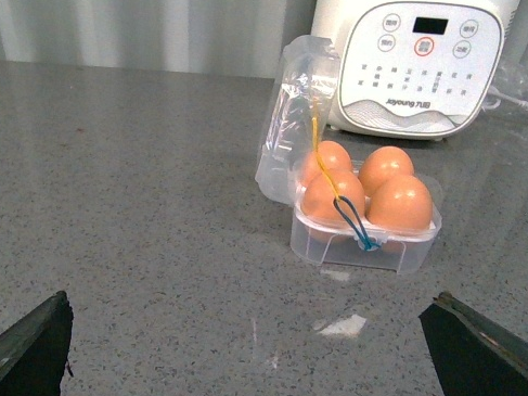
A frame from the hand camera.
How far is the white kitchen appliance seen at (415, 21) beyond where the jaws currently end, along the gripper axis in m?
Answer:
Approx. 0.388 meters.
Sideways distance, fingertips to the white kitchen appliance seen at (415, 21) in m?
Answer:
0.197 meters right, more or less.
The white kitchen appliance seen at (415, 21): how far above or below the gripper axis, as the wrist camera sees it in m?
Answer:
Approximately 0.025 meters up.
